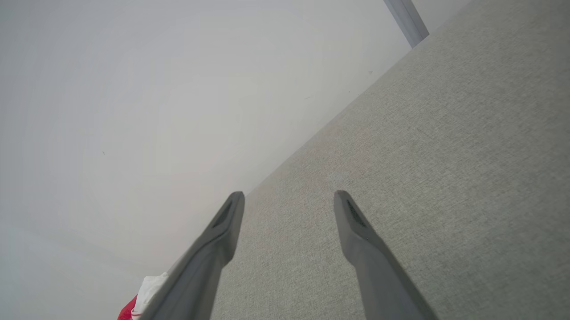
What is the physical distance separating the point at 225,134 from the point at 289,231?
38.9 centimetres

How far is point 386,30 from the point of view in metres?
0.49

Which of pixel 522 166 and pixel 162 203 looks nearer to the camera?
pixel 522 166

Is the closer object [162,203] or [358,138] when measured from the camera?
[358,138]

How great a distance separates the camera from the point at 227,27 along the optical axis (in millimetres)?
474

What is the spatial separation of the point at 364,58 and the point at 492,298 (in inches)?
20.28

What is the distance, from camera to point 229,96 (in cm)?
55.0

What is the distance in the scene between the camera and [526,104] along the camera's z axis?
0.16 metres

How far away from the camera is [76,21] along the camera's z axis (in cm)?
45.4

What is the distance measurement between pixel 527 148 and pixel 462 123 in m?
0.06

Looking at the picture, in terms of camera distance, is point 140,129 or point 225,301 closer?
point 225,301

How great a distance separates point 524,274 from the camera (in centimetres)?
11.5

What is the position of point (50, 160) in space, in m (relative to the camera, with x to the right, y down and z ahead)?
(-0.686, 0.004, 0.619)

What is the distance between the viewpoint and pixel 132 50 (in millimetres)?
489

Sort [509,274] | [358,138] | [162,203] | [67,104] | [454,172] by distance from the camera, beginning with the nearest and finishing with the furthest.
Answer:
[509,274] < [454,172] < [358,138] < [67,104] < [162,203]

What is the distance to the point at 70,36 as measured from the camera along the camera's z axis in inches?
18.43

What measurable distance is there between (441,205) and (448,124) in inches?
3.38

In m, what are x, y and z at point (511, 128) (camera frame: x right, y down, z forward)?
(0.176, -0.024, 0.162)

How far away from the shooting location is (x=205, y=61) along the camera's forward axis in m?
0.51

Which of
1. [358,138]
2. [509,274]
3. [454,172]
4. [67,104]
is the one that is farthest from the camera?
[67,104]

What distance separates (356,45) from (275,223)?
438 millimetres

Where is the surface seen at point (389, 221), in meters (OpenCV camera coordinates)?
(0.094, 0.056, 0.193)

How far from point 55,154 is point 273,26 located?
70.8cm
